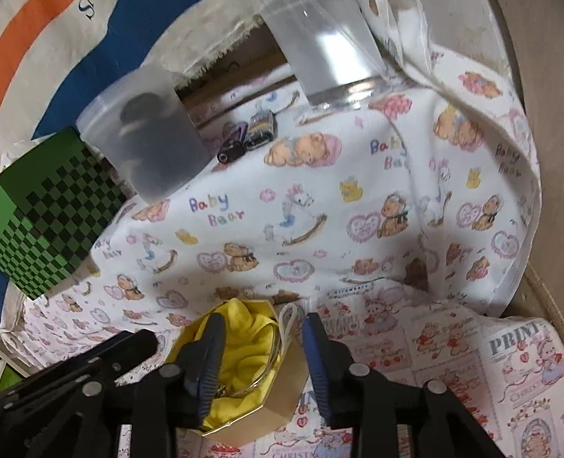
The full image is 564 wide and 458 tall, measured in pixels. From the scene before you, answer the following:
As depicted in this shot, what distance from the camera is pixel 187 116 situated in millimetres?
206

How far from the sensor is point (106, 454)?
0.118ft

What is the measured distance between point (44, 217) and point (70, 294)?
0.134 m

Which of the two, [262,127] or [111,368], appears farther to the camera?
[262,127]

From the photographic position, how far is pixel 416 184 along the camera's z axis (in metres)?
0.159

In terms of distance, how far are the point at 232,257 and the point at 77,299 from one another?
23.7 cm

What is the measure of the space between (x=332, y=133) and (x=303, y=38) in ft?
0.293

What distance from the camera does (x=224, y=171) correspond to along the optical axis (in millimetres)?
184

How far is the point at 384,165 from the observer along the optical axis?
6.67 inches

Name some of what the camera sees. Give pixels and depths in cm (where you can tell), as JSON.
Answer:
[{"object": "thin bangle", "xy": [267, 369]}, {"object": "gold box", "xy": [279, 410], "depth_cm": 14.5}]

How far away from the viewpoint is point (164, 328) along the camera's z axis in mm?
293

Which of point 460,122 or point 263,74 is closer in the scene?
point 460,122

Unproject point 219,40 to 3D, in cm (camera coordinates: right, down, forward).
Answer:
(-4.9, -16.1, 17.9)

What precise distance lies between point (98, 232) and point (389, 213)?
29.2 cm

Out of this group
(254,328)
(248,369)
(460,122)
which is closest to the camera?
(460,122)

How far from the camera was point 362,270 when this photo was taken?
0.723ft

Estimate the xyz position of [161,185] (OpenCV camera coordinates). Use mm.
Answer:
(-99, -37, 203)

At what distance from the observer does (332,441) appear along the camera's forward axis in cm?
13.0
